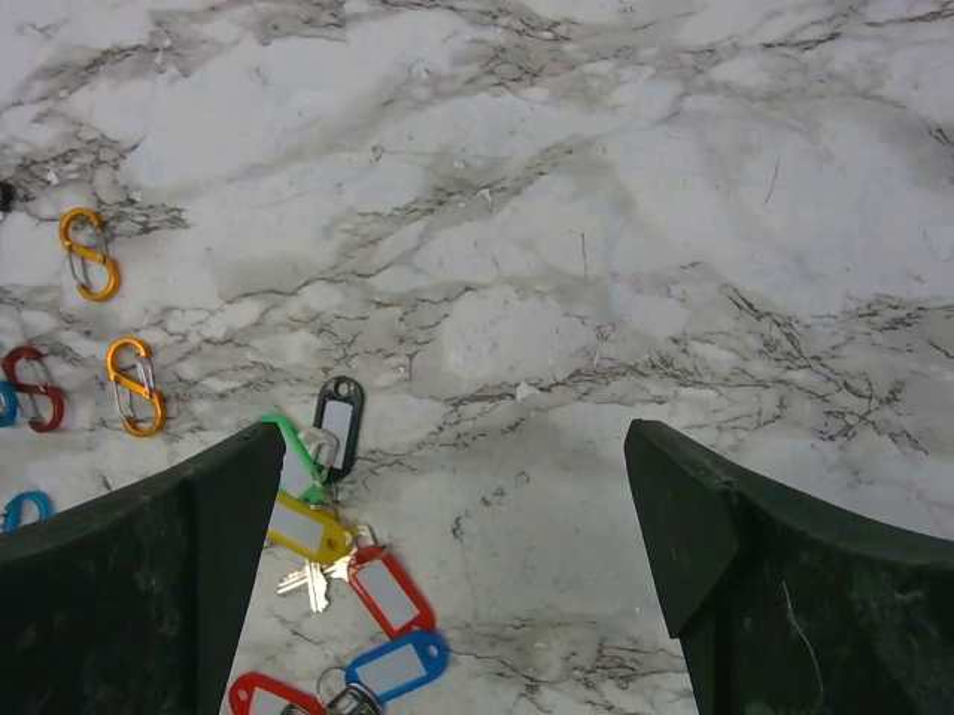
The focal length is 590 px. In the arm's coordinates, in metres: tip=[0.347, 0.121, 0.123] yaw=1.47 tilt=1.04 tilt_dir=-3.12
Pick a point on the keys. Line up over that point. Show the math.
Keys: at (359, 572)
Where the gripper would land: (510, 437)
Offset right in the image ≈ -0.067 m
Offset up in the image ≈ -0.058 m
Image right, in the arm's axes = (cos(yaw), sin(yaw)) = (cos(1.47), sin(1.47)) = (0.101, 0.995)
Image up, in the arm's axes = (-sin(yaw), cos(yaw)) = (-0.995, 0.101)
Move = offset right × image right + offset up × image up = -0.067 × (0.101, 0.995) + (-0.058) × (-0.995, 0.101) = (0.051, -0.073) m
Target = tip + move = (0.347, 0.121) + (0.051, -0.073) = (0.398, 0.048) m
Length of the move = √(0.051² + (-0.073)²) = 0.089 m
Lined up already (within 0.02 m)? 0.089 ≥ 0.02, so no
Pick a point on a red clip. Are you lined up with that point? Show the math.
Red clip: at (33, 388)
Where the gripper would land: (510, 437)
Offset right in the image ≈ -0.243 m
Offset up in the image ≈ 0.027 m
Image right, in the arm's axes = (cos(yaw), sin(yaw)) = (cos(1.47), sin(1.47)) = (0.101, 0.995)
Image up, in the arm's axes = (-sin(yaw), cos(yaw)) = (-0.995, 0.101)
Move = offset right × image right + offset up × image up = -0.243 × (0.101, 0.995) + 0.027 × (-0.995, 0.101) = (-0.051, -0.239) m
Target = tip + move = (0.347, 0.121) + (-0.051, -0.239) = (0.296, -0.118) m
Length of the move = √((-0.051)² + (-0.239)²) = 0.244 m
Lined up (within 0.02 m)? 0.244 ≥ 0.02, so no
